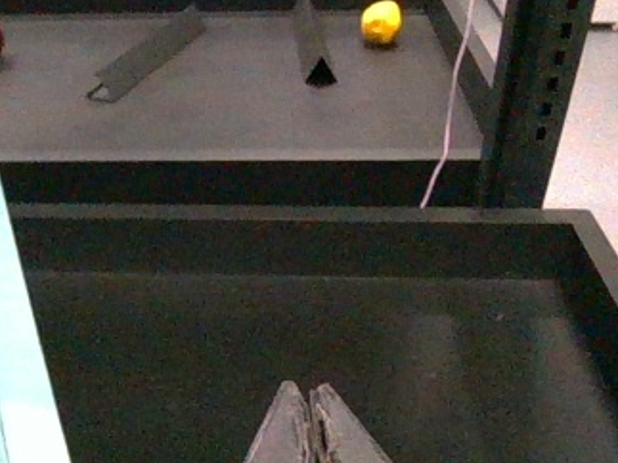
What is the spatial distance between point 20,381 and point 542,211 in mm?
655

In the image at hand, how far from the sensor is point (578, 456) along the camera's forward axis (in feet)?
2.02

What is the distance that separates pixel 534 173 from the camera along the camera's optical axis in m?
0.80

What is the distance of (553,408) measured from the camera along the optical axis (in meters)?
0.66

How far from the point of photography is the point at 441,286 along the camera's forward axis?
794 mm

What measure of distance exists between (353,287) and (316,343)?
0.09 metres

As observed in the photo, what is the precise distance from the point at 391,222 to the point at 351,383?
0.18m

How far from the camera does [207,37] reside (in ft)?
4.49

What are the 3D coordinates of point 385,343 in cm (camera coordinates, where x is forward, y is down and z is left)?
(71.8, 10.4, -7.0)

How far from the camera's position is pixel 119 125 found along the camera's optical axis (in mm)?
1061

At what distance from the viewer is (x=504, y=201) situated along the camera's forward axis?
0.82 metres

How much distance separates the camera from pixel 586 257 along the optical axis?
2.447 ft

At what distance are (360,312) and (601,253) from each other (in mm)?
233

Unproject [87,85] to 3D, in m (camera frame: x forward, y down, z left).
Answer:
(1.173, -0.230, 0.349)

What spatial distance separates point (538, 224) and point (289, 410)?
724 millimetres

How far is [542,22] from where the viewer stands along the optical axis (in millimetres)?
705

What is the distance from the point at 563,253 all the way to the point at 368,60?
60.0 cm

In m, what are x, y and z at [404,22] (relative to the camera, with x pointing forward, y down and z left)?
(1.452, -0.393, -0.177)
